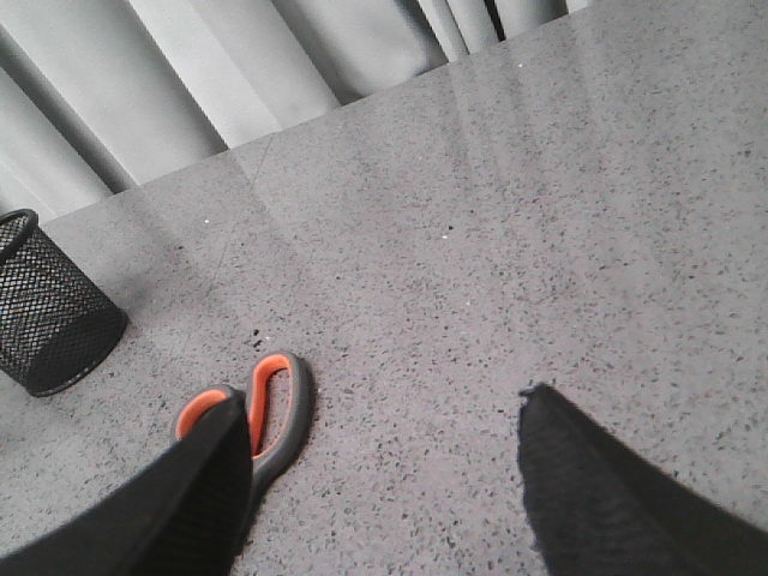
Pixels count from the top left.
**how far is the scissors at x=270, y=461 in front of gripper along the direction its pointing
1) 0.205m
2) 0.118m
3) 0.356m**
2

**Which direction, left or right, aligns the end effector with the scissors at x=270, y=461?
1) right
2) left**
2

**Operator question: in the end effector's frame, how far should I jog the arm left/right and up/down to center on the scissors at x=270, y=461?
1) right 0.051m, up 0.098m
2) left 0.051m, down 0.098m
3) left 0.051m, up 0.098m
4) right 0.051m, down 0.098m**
2

